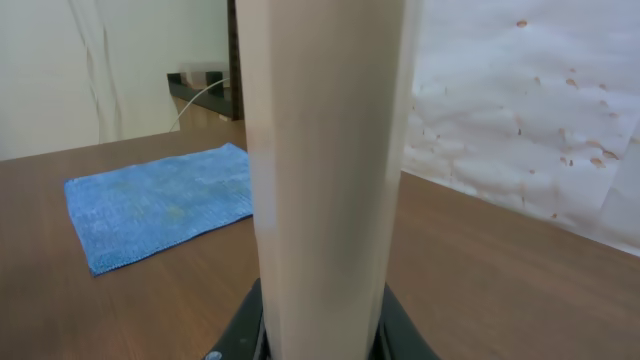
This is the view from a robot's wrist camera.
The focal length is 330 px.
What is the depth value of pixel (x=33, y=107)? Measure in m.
1.21

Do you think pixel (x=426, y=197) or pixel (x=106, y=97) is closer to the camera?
pixel (x=426, y=197)

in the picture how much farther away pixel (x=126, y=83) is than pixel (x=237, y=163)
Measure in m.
0.75

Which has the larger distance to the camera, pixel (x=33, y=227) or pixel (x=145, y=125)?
pixel (x=145, y=125)

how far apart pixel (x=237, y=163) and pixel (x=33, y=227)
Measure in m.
0.31

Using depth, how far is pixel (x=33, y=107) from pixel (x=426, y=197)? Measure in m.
1.44

